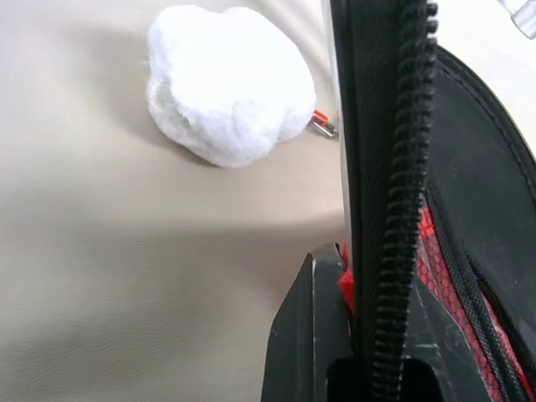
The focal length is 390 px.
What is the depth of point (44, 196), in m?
0.123
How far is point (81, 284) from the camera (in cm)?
11.5
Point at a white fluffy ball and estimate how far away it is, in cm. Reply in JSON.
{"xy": [226, 100], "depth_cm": 14.1}
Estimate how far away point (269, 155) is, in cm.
18.0
